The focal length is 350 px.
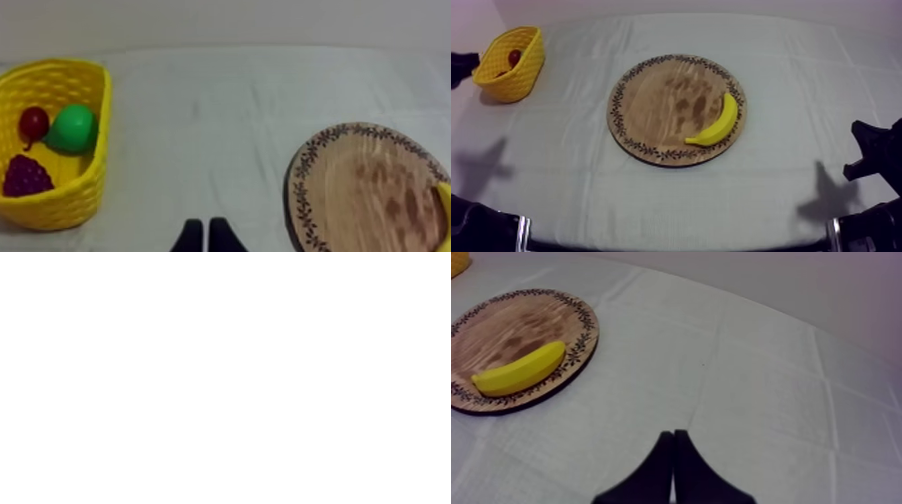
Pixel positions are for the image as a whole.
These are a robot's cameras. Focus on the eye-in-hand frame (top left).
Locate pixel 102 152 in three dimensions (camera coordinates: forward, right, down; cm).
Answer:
(36.0, -13.3, 2.9)

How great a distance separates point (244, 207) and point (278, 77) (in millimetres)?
267

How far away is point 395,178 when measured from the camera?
1.600ft

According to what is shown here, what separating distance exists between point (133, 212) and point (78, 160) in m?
0.110

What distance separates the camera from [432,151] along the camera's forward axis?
53.1 cm

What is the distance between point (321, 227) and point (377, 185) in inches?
4.91

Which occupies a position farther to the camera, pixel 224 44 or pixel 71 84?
pixel 224 44

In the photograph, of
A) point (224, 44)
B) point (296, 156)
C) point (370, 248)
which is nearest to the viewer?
point (370, 248)

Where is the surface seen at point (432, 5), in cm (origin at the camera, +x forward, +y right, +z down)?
(64.8, 47.0, -27.3)

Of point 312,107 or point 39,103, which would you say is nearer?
point 39,103

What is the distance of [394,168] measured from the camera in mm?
500

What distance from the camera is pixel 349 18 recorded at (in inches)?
25.74

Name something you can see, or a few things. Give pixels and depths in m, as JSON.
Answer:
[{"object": "pear", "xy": [73, 128], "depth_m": 0.425}, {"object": "small red fruit", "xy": [33, 124], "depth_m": 0.443}]

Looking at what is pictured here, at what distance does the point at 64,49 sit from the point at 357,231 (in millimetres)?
589

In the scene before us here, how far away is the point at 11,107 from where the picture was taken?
1.426 ft

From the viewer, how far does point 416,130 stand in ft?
1.842

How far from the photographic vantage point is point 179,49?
0.646 metres

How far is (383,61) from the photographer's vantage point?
687mm
